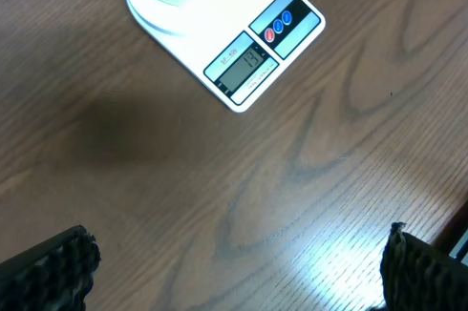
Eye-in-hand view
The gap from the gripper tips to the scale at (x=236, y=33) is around 28.9 centimeters.
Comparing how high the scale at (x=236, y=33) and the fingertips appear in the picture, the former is higher.
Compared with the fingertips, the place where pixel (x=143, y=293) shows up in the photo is lower.
